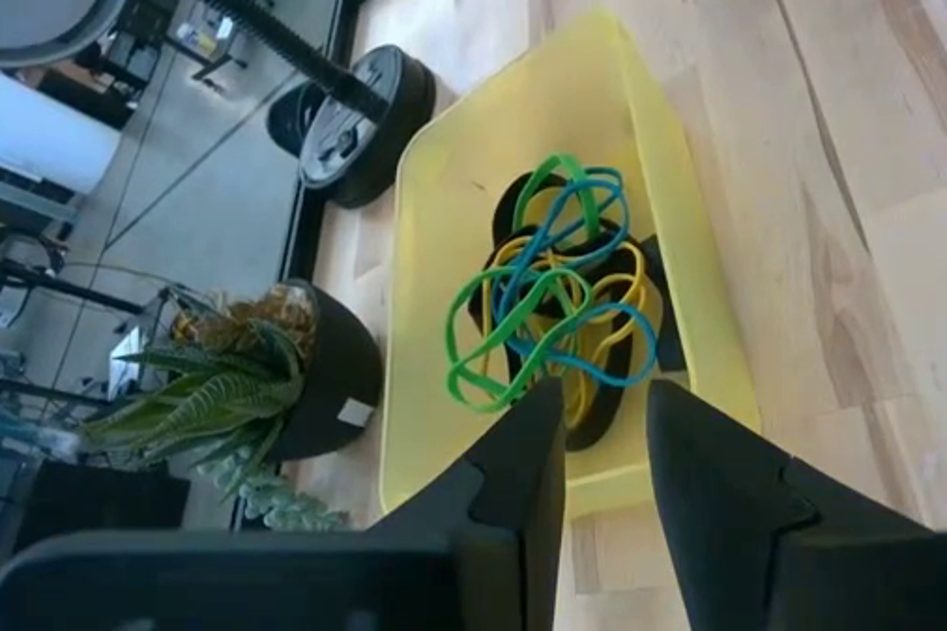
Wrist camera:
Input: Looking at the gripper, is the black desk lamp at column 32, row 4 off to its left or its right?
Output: left
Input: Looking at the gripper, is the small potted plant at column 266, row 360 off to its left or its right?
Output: left
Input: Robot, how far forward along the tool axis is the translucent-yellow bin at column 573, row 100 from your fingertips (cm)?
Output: 20.0 centimeters
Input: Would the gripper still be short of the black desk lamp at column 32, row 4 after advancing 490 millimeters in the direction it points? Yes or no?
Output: no
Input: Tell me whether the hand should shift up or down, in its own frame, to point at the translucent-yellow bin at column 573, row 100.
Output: up
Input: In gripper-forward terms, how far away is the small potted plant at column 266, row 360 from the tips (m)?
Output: 0.163 meters
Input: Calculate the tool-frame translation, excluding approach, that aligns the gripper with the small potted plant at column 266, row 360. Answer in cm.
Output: left by 14.6 centimeters; down by 7.0 centimeters
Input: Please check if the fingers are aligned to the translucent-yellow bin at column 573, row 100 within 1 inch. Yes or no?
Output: no
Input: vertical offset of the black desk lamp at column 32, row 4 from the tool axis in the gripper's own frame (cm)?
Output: up by 8.9 centimeters
